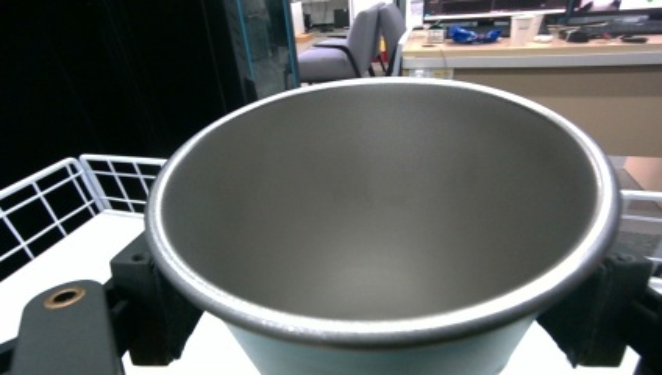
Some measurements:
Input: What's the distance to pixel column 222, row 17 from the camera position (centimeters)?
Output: About 109.5 centimeters.
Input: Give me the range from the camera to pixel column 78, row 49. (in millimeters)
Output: That's 1078 millimeters.
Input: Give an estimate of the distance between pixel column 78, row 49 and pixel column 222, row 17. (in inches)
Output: The distance is about 18.4 inches.
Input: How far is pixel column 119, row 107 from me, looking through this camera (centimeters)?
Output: The camera is 122.8 centimeters from pixel column 119, row 107.
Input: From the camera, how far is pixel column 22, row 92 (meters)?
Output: I'd estimate 0.956 meters.
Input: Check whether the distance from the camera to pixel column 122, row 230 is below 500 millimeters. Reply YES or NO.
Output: YES
